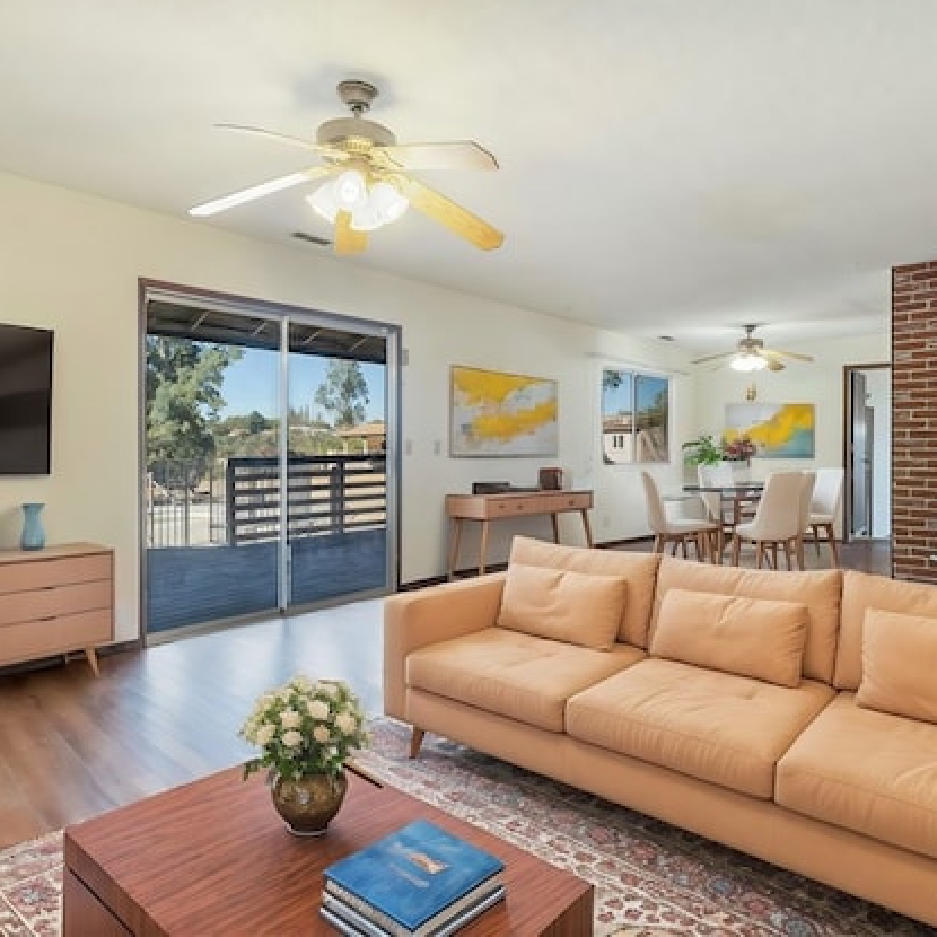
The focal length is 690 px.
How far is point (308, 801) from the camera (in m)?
1.467
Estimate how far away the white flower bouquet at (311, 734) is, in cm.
146.9
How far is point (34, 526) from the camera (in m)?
3.494
